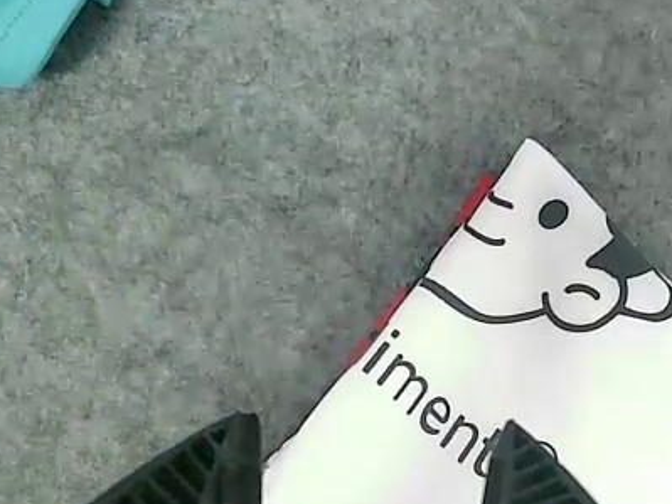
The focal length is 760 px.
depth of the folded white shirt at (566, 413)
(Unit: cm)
26.6
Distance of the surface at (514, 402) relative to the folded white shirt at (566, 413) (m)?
0.019
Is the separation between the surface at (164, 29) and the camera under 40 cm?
yes
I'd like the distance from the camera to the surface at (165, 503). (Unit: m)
0.104
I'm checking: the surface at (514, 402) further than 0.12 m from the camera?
yes
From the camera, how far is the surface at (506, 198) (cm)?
26.2
